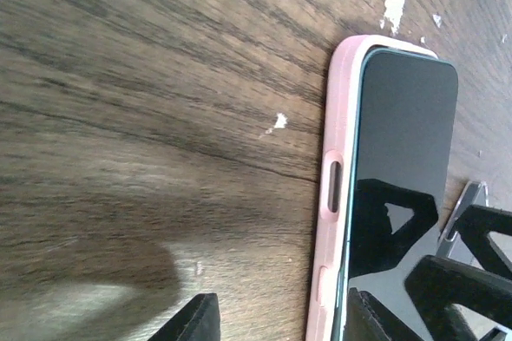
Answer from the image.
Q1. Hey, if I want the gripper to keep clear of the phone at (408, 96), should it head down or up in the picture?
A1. down

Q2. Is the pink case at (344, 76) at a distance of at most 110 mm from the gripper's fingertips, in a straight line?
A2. yes

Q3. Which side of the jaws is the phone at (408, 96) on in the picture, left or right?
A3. right

